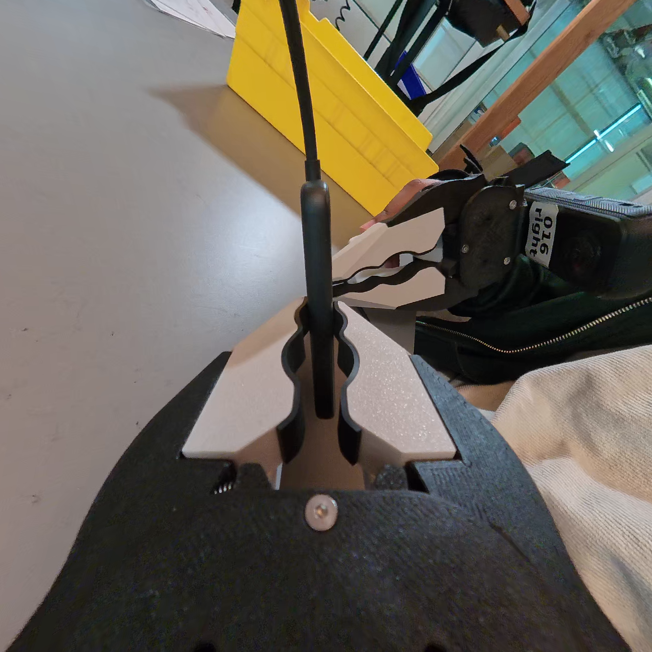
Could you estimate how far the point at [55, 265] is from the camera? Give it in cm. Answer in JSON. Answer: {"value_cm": 13.4}
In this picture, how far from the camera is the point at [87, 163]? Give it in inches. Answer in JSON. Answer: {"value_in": 6.8}
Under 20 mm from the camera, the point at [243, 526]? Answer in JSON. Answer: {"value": false}
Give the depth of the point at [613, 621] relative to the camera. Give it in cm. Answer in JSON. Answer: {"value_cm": 15.7}
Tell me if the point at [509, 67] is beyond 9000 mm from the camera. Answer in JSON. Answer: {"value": false}
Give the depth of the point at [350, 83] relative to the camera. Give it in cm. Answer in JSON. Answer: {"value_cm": 30.2}
